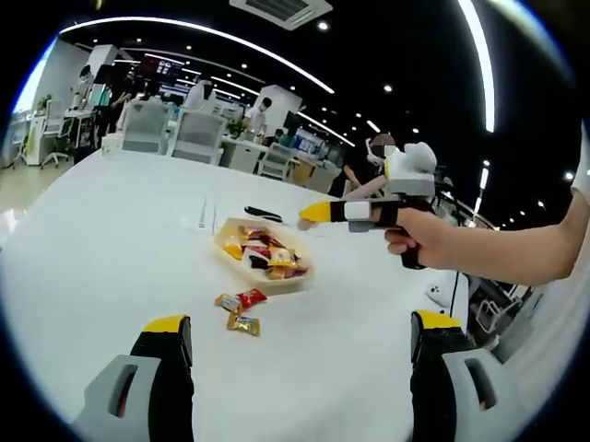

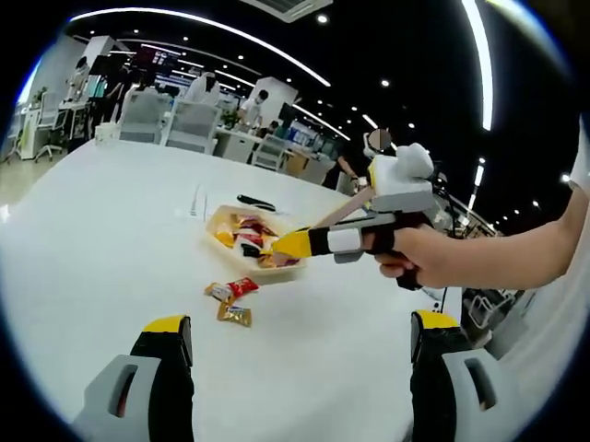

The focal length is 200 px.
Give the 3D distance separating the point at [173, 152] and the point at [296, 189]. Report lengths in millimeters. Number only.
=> 617
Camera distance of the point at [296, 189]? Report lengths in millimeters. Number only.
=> 970
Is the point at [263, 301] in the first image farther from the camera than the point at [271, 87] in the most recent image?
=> no
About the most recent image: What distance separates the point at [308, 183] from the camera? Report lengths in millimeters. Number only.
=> 1267
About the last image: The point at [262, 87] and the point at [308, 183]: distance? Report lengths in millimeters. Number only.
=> 5075
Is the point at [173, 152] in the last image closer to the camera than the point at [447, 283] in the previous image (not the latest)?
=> yes
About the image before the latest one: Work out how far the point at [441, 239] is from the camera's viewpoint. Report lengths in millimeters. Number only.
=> 181
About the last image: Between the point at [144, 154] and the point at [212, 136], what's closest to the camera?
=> point at [144, 154]
